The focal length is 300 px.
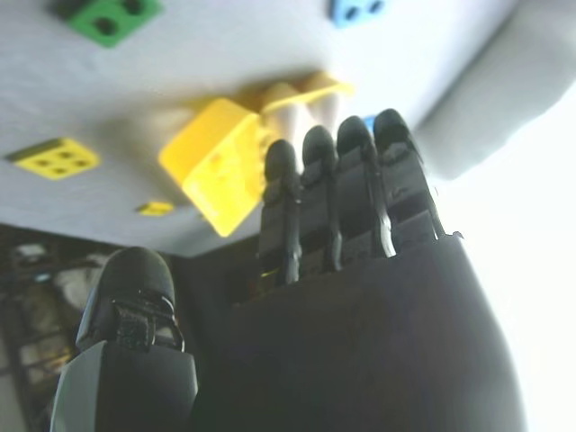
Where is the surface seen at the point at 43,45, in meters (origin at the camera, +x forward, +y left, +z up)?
(0.150, 0.138, 0.097)

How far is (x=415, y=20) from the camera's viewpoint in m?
0.256

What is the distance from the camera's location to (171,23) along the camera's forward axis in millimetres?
170

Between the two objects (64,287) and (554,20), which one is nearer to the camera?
(554,20)

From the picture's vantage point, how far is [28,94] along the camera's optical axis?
0.171 m

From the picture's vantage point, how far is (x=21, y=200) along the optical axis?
25.5cm

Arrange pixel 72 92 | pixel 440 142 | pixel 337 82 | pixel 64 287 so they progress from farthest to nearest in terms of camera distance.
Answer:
1. pixel 64 287
2. pixel 440 142
3. pixel 337 82
4. pixel 72 92

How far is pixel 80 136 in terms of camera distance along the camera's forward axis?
22.0 cm

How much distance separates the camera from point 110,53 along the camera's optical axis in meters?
0.171

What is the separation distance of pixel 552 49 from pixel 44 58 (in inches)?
18.01

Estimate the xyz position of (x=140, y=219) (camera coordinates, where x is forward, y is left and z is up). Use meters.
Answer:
(0.400, 0.226, 0.015)

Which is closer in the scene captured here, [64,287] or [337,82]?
[337,82]

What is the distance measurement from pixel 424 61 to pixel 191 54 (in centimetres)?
25.4

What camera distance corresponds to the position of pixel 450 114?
0.449 metres

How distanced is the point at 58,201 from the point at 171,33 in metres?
0.210

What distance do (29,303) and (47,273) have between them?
18.55 inches

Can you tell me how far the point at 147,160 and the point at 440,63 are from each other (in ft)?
1.114

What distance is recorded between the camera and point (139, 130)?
0.242 metres

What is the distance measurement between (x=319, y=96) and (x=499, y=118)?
0.292 meters

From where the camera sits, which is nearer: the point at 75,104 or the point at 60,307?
the point at 75,104

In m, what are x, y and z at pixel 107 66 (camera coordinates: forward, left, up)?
(0.177, 0.121, 0.099)

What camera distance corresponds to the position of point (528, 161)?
48.5 cm

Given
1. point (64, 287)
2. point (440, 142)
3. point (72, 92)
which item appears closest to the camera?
point (72, 92)
